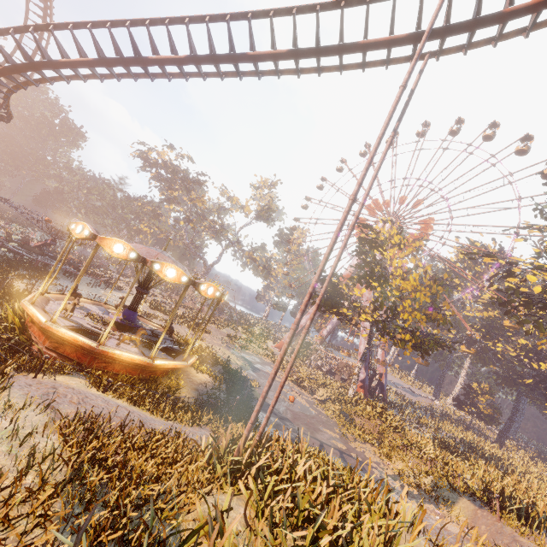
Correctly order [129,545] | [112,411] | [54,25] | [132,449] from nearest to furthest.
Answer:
[129,545] < [132,449] < [112,411] < [54,25]

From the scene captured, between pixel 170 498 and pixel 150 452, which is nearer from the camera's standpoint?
pixel 170 498

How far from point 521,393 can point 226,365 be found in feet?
175

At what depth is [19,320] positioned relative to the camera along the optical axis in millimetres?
9828

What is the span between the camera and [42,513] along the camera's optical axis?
3.82 metres

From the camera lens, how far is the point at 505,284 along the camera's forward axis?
2354 inches

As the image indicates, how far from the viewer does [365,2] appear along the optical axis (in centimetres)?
984

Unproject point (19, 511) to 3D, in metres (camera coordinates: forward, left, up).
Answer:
(3.70, 3.44, -3.22)

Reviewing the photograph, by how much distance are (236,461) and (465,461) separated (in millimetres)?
26113

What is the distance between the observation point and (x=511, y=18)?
8.92 metres

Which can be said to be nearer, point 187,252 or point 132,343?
point 132,343

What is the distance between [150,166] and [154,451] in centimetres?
5696

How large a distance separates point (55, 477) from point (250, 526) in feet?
11.5

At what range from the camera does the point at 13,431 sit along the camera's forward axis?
4617mm

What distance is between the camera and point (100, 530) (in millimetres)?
3953

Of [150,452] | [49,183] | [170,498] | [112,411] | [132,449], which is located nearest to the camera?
[170,498]

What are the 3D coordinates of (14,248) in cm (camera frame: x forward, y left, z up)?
(2458, 2323, 227)

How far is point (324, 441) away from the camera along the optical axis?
16469 millimetres

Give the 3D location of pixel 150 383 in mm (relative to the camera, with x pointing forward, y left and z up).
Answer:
(11188, 5017, -4492)

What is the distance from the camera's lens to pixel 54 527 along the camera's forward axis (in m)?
3.52

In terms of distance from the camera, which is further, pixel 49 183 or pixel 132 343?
pixel 49 183

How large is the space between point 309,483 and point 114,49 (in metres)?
18.1

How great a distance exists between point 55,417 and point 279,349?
40770 millimetres
